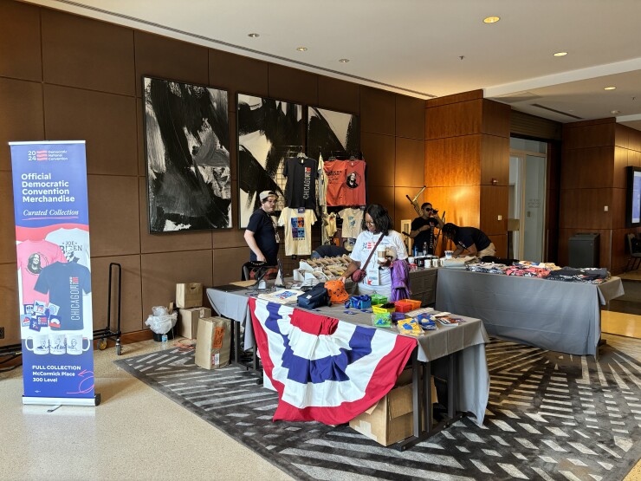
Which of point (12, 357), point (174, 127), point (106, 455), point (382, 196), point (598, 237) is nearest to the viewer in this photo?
point (106, 455)

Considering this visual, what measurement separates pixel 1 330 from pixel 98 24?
3.28 metres

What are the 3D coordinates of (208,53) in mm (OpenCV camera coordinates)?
(-1395, -2327, 6090)

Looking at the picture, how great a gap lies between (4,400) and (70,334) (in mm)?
827

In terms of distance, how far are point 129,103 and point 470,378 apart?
14.8 ft

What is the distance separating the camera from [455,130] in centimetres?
867

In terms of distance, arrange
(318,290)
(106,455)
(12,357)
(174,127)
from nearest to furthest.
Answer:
(106,455), (318,290), (12,357), (174,127)

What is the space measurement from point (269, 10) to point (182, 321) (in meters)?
3.55

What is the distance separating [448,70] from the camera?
23.4ft

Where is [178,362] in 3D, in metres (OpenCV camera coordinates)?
(-1.41, 1.22, 4.87)

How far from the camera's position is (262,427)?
3434mm

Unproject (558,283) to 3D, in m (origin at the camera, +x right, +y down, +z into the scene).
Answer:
(2.49, 0.45, 5.12)

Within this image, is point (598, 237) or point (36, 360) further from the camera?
point (598, 237)

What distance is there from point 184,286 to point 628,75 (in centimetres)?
678

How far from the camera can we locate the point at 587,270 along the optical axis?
5.28 m

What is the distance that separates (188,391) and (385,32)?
4291mm

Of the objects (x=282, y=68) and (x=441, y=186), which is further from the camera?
(x=441, y=186)

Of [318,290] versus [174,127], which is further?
[174,127]

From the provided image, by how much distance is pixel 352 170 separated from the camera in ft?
24.3

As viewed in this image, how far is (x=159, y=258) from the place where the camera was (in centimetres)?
577

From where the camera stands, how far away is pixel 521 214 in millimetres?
10703

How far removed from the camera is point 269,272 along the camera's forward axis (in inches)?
190

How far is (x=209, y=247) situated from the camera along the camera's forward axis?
620cm
